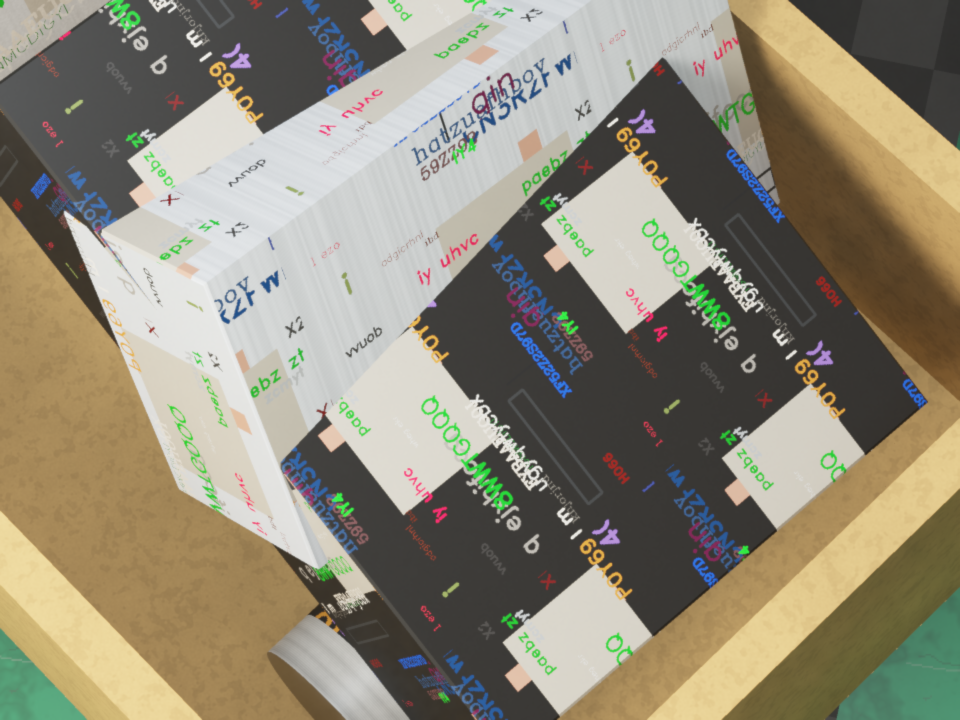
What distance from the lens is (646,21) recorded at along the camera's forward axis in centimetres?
86.9

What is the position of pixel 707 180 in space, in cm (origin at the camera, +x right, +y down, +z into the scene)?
(5.9, -4.7, 87.5)

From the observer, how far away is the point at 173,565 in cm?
98.1

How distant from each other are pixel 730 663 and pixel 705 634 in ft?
0.408

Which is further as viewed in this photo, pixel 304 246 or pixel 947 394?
pixel 947 394

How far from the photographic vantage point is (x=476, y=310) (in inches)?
33.58

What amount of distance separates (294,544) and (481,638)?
5.4 cm

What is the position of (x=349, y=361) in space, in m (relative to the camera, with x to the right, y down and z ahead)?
(-0.033, 0.000, 0.838)

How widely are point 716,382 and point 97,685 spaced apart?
0.176 metres

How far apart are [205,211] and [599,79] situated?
0.112 metres

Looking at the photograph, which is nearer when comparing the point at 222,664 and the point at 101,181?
the point at 101,181

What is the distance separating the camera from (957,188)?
34.83 inches

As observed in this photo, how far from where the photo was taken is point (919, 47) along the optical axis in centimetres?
103.2

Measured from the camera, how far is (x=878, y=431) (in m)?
0.878

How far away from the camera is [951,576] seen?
946mm

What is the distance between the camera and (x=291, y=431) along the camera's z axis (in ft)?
2.731

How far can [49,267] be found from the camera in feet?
3.335

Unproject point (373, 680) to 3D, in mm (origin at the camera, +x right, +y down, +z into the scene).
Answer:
(-29, 86, 905)

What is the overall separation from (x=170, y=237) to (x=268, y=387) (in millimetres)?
44

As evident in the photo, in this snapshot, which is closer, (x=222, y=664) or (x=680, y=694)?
(x=680, y=694)

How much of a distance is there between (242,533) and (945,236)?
0.227m
